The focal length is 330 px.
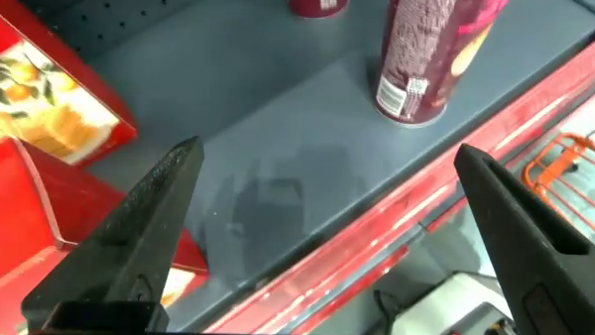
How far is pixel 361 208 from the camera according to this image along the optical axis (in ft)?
0.861

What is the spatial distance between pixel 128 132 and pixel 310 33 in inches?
7.96

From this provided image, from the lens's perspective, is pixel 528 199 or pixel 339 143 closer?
pixel 528 199

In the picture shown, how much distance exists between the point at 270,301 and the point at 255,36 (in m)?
0.259

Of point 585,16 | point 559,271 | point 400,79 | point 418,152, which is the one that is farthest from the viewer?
point 585,16

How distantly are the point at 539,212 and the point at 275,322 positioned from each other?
0.793 feet

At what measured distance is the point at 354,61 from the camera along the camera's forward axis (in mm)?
315

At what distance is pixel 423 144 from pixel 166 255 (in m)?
0.237

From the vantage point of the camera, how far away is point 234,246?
0.841 ft

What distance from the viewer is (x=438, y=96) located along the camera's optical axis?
246 millimetres

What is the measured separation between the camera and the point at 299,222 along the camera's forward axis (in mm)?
260

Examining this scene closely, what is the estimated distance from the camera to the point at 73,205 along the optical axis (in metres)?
0.133

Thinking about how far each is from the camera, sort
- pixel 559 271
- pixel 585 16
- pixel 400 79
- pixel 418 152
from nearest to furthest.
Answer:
1. pixel 559 271
2. pixel 400 79
3. pixel 418 152
4. pixel 585 16

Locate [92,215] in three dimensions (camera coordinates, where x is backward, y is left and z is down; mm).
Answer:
(-143, 90, 21)

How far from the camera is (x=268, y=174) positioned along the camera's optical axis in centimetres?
27.8

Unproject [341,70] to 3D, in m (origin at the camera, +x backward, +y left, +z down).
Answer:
(-0.313, -0.043, -0.093)

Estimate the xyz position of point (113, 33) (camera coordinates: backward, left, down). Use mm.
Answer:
(-342, 193, -141)

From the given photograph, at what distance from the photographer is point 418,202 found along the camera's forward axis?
288 millimetres

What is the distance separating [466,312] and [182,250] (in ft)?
2.961

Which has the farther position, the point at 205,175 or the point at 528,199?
the point at 205,175

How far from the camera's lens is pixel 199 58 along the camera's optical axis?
335 millimetres

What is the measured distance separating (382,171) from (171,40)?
10.30 inches

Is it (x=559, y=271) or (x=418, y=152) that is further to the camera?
(x=418, y=152)
